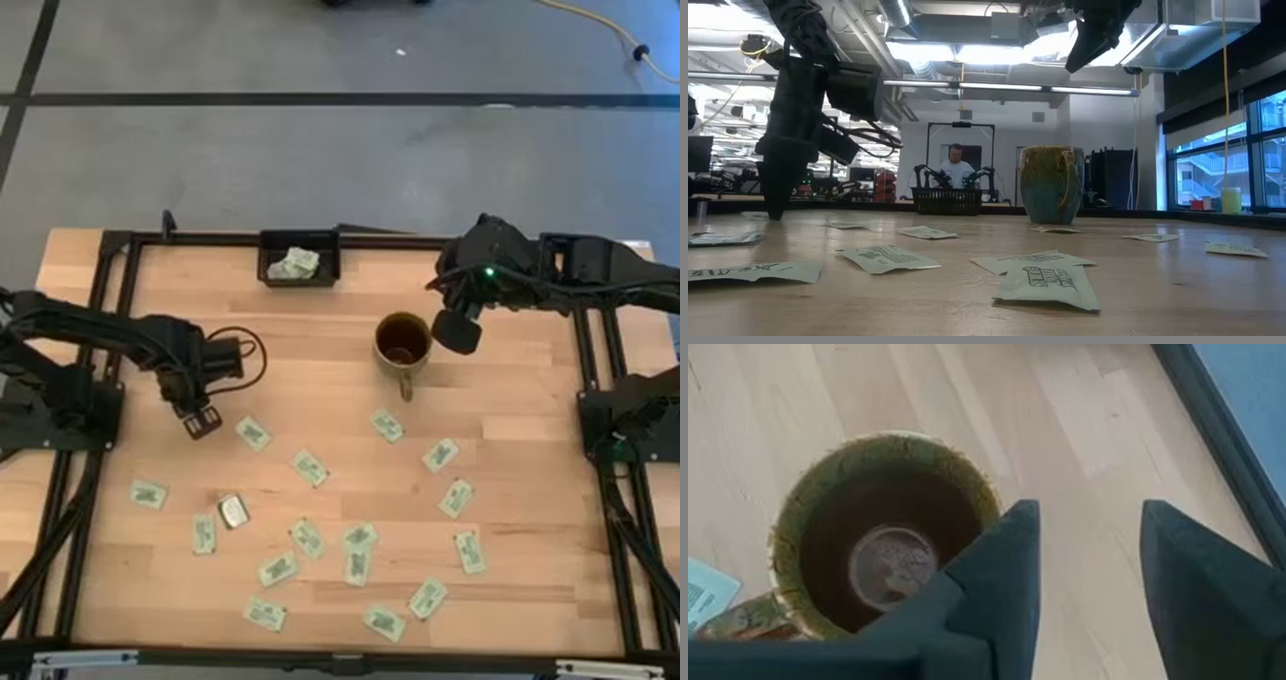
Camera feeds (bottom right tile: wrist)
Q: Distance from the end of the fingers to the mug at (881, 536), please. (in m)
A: 0.253
